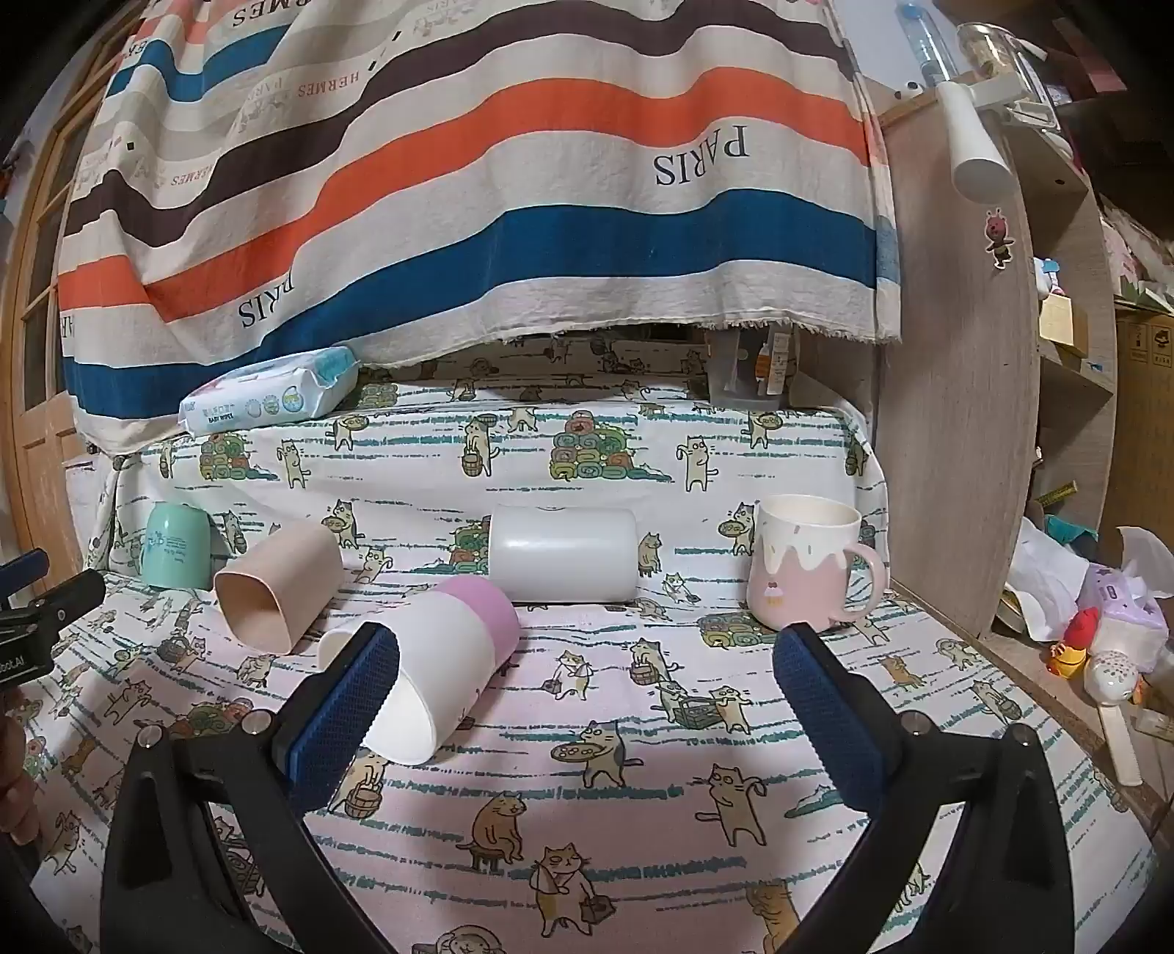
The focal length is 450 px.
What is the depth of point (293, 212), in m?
0.377
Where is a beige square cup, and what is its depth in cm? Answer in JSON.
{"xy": [303, 561], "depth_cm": 29.1}
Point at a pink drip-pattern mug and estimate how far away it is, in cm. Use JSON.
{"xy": [805, 538], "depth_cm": 28.3}
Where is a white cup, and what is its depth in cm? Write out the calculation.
Position in the image: (560, 555)
Edge pixels: (488, 553), (636, 557)
Span in pixels = sqrt((636 - 488)^2 + (557 - 553)^2) = 148 px
Physical span: about 10.9 cm
Depth = focal length * physical span / span in pixels = 450 * 10.9 / 148 = 33.1 cm
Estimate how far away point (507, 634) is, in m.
0.256
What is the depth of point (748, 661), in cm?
28.3
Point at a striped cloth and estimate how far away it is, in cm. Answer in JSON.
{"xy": [409, 183], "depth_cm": 34.3}
